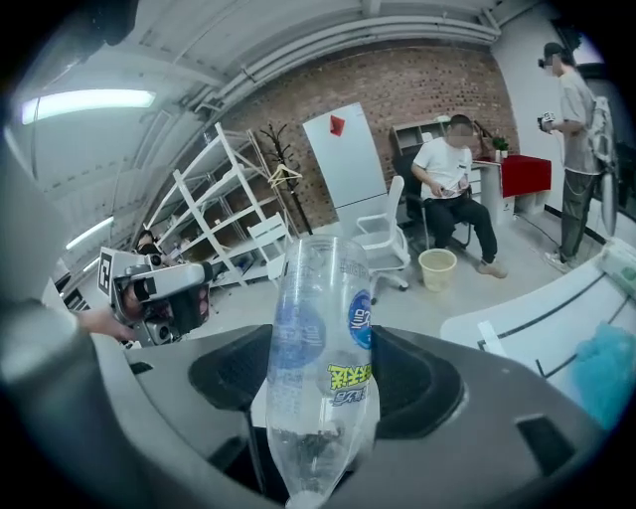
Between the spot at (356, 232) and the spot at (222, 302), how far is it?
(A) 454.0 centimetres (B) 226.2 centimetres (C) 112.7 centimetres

(B)

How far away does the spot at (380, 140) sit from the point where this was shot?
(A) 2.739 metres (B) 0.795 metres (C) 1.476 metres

(C)

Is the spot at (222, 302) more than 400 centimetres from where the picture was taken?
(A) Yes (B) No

(B)

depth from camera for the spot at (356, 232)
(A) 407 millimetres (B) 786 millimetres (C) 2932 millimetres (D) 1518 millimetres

(D)

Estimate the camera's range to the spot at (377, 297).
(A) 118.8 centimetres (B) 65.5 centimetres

(A)

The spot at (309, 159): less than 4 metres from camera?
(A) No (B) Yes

(B)

